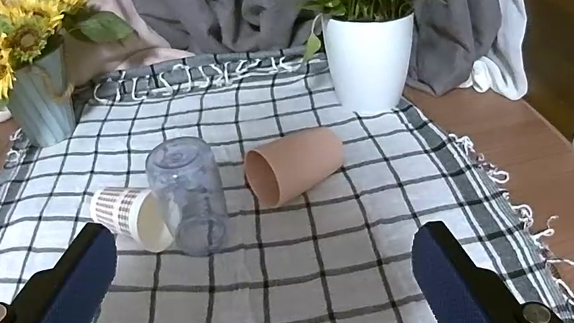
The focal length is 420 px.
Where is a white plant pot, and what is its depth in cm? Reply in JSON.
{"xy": [370, 62], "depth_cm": 58.1}
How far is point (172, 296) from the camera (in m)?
0.387
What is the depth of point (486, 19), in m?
0.589
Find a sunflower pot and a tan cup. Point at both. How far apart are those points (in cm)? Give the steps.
Sunflower pot: at (45, 103), depth ≈ 63.0 cm
Tan cup: at (292, 168), depth ≈ 45.9 cm
Offset in the image plane ≈ 40.3 cm
Depth offset = 63.0 - 45.9 = 17.1 cm
Straight-line distance = sqrt(offset in the image plane^2 + depth offset^2) = sqrt(40.3^2 + 17.1^2) = 43.8 cm
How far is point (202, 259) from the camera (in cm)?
42.9
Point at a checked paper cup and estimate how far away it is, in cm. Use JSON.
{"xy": [131, 216], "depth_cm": 41.5}
